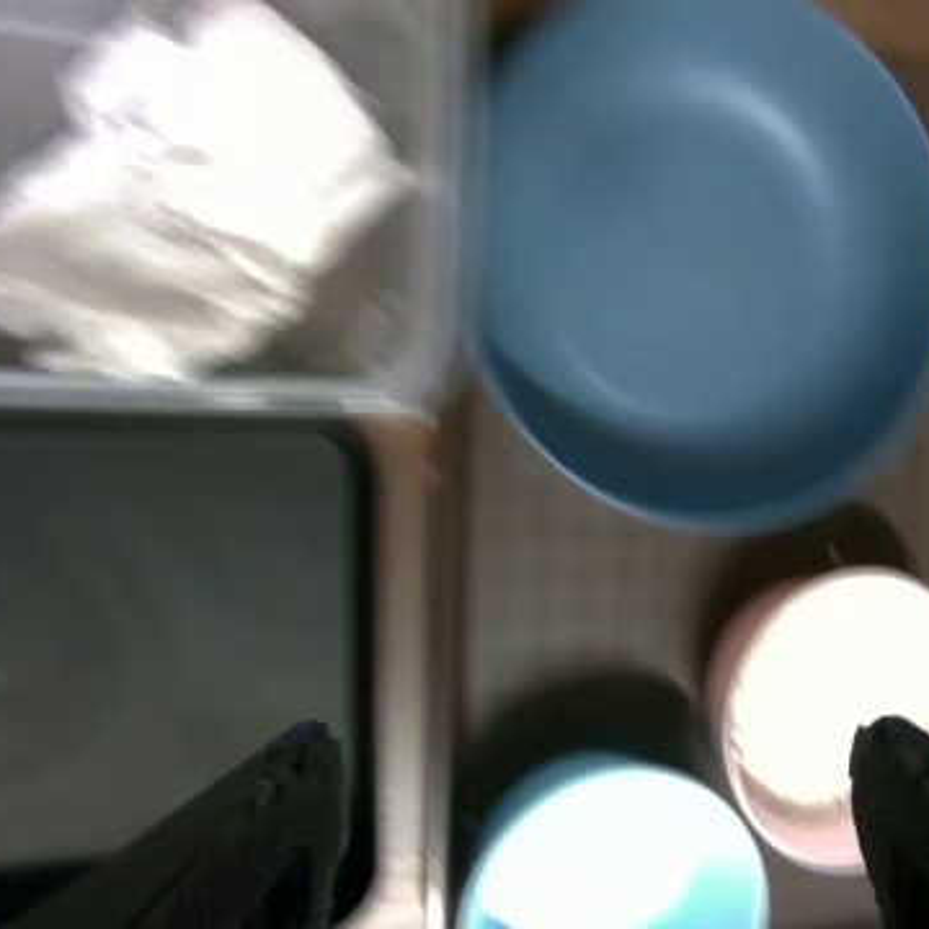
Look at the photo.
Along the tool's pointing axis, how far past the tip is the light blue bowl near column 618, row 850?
Around 17.8 cm forward.
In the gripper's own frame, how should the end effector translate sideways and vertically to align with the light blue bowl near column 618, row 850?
Shift 1.1 cm right and 23.3 cm down.
